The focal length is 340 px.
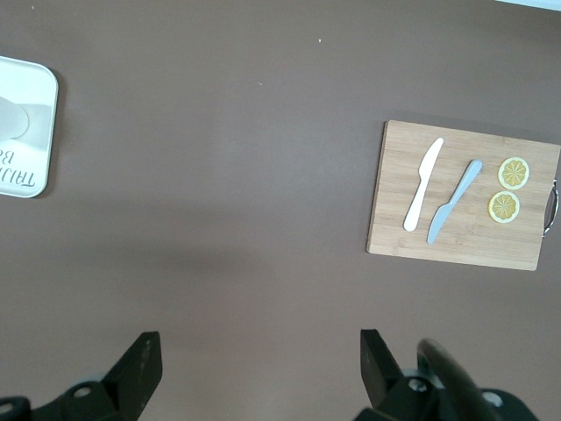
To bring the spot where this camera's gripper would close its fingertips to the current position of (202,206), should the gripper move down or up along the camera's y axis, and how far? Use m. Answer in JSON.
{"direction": "up", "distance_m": 0.069}

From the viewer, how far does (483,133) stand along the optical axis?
60.2 cm

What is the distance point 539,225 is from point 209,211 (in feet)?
1.996

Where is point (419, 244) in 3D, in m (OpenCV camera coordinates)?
(0.249, 0.059, 0.614)

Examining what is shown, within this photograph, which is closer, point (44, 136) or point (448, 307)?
point (44, 136)

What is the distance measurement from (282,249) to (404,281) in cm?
23.8

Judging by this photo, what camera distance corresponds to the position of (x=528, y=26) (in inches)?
23.69

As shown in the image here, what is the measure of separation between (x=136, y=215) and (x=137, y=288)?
0.130 meters

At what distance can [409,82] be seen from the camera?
0.598 metres

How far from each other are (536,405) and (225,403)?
0.618m

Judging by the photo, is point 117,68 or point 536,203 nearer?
point 117,68

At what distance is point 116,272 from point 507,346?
29.78 inches

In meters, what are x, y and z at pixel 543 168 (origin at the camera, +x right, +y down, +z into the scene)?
(0.478, -0.079, 0.616)

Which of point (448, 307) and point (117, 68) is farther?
point (448, 307)

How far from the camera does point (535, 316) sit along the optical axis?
0.658 m

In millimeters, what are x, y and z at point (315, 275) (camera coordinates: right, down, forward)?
(59, 117, 620)

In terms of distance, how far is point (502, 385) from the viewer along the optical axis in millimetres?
669

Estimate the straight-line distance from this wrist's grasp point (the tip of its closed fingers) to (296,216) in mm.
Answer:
449

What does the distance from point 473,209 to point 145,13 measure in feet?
2.177

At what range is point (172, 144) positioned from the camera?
0.581 m

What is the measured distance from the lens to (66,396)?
4.02 inches

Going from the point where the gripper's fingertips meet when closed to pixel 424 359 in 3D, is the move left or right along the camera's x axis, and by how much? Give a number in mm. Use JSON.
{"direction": "right", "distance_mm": 61}

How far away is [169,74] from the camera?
22.43 inches

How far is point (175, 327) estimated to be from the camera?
0.612 meters

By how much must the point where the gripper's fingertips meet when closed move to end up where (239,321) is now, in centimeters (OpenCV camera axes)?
(-6.7, 14.0, 45.5)
